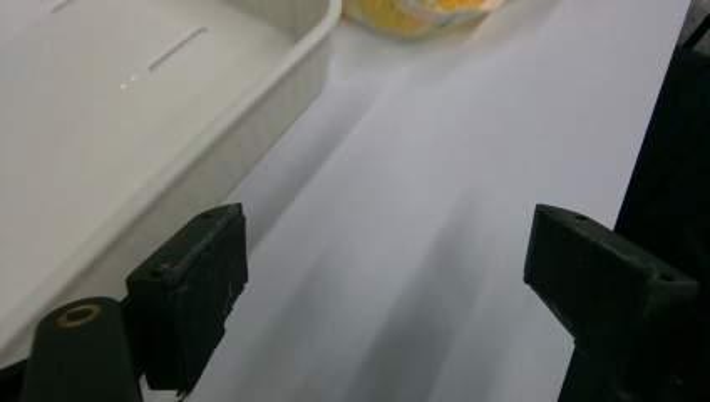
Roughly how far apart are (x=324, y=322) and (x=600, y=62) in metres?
0.187

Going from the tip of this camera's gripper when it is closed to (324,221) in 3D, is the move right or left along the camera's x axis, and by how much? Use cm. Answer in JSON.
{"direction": "left", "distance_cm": 2.2}

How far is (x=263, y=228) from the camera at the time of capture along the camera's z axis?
0.137 metres

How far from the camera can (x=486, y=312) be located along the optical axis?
0.427 ft

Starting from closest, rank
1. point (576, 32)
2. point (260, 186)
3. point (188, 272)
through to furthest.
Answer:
point (188, 272) < point (260, 186) < point (576, 32)

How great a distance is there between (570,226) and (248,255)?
102 mm

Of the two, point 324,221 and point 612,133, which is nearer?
point 324,221

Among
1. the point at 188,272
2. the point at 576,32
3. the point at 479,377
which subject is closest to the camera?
the point at 188,272

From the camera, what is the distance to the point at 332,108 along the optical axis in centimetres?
16.2

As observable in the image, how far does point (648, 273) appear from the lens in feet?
0.208

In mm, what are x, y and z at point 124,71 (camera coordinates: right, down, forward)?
(-103, -58, 162)

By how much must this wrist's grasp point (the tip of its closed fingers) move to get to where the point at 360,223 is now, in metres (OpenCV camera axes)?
(-0.007, 0.001, 0.027)

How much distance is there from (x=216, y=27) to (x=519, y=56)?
0.151 m

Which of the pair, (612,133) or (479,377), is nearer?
(479,377)

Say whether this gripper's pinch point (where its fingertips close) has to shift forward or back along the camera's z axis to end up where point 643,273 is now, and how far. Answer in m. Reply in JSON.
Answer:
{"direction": "back", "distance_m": 0.050}

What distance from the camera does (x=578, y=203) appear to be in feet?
0.494

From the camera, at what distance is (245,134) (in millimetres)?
124

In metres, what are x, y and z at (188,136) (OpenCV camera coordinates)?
(-0.070, -0.027, 0.151)

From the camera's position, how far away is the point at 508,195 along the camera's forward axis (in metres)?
0.150

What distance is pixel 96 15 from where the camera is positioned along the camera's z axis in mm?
174

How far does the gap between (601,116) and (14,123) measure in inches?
10.12

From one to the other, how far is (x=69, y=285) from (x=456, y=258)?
4.67 inches

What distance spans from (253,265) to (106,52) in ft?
0.408

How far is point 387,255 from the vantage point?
5.37 inches

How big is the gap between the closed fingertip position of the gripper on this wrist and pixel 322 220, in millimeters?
35

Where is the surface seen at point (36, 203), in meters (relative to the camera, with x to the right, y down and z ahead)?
(-0.119, 0.001, 0.134)

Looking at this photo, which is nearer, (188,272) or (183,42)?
(188,272)
